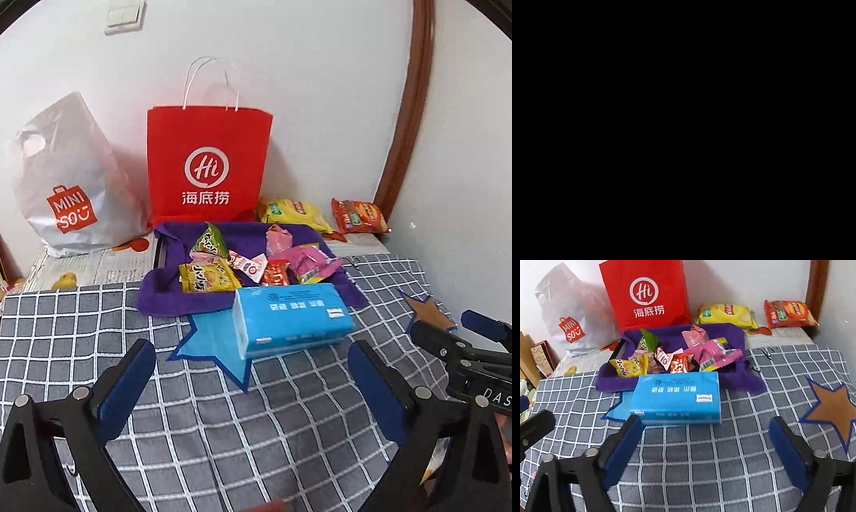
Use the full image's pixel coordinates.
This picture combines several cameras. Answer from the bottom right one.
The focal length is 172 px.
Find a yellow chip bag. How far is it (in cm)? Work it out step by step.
Pixel: (726, 314)
Endpoints: (698, 312), (752, 318)
Apparent span = √((752 - 698)² + (318 - 312)²) = 54 px
True span ≈ 16.9 cm
Distance = focal length · true span / apparent span = 172 · 16.9 / 54 = 53.8 cm
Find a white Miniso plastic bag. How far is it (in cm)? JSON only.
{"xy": [569, 312], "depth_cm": 36.2}
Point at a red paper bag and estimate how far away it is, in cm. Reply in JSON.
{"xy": [647, 289], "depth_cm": 41.0}
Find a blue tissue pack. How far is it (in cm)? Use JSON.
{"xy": [677, 397], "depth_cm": 27.6}
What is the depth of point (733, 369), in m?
0.359
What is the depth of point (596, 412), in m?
0.323
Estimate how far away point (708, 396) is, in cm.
27.5
